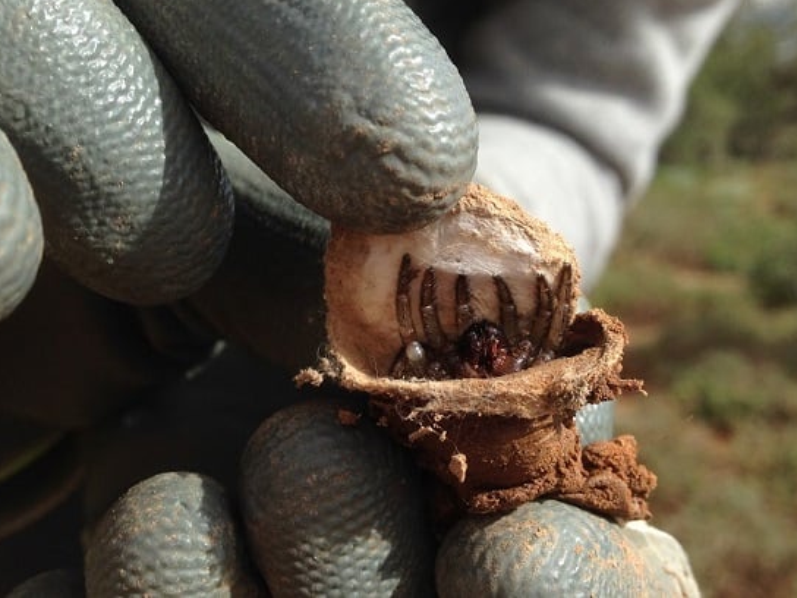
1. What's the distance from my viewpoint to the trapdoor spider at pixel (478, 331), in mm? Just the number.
208
